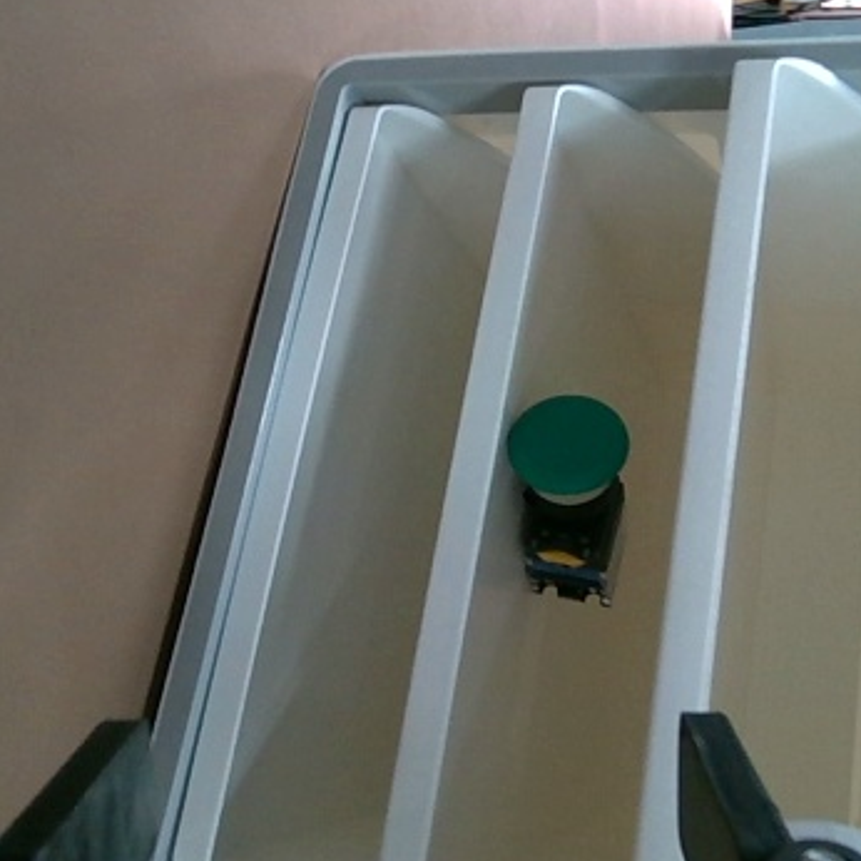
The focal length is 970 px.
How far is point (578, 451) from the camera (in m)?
0.301
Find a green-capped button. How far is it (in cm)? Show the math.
Pixel: (568, 441)
Endpoints: (508, 447), (628, 447)
Span in the image = 628 − 508 = 120 px
Physical span ≈ 3.7 cm
Depth = focal length × physical span / span in the image = 970 × 3.7 / 120 = 29.9 cm
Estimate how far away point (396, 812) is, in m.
0.253
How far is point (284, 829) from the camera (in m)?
0.294
